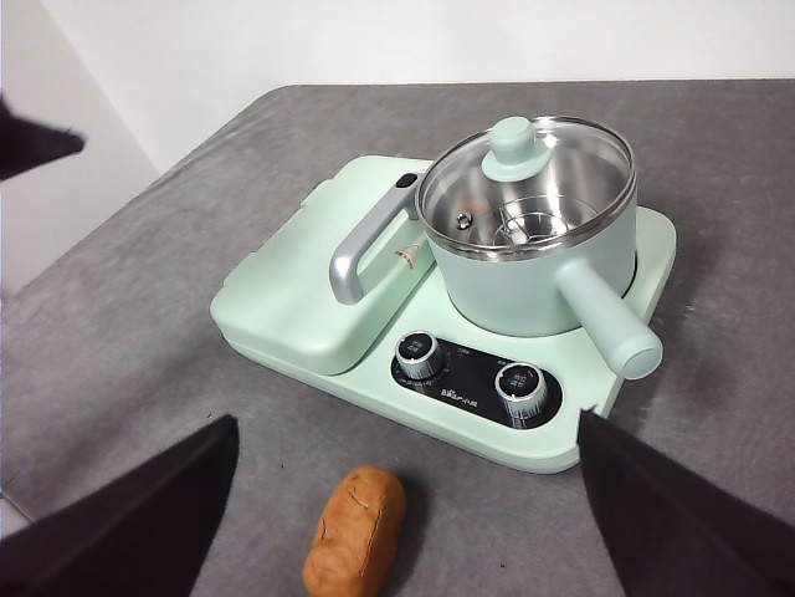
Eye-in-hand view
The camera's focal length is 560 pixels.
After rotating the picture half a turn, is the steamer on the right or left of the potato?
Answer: Left.
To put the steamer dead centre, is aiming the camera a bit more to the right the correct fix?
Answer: Yes.
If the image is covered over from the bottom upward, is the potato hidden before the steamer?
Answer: Yes.
